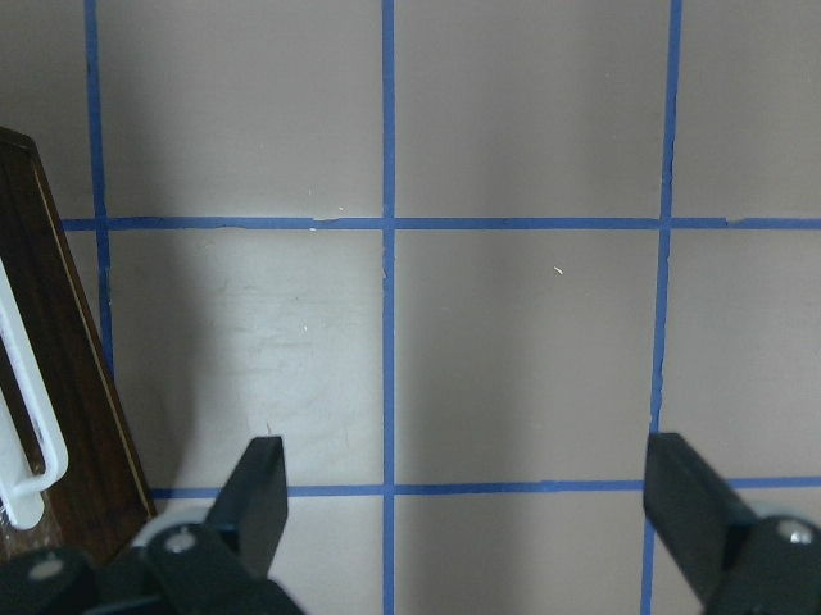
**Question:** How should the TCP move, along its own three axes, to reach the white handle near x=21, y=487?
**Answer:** 24.6 cm left, 10.3 cm down and 16.3 cm forward

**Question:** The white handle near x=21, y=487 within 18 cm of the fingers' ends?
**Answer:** no

